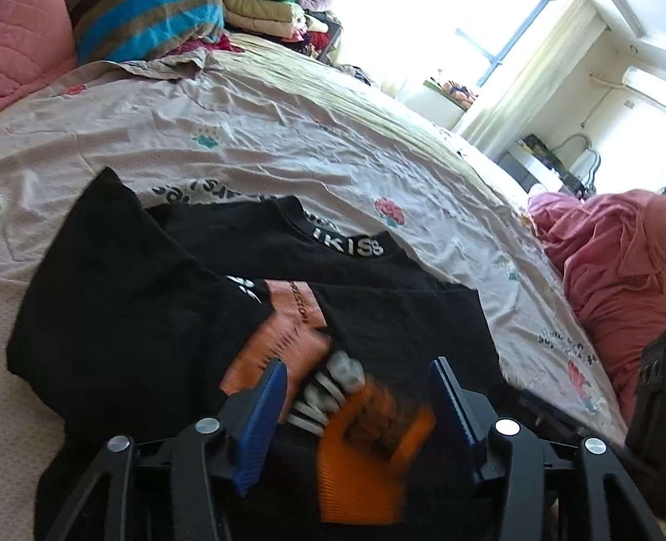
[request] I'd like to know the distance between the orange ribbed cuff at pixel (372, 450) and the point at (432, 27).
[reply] about 125.5 in
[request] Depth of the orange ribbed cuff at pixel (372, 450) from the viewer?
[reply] about 6.3 in
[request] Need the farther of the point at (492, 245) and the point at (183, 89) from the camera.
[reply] the point at (492, 245)
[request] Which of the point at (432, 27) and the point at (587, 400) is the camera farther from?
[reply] the point at (432, 27)
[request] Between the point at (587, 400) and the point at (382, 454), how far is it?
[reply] about 19.5 in
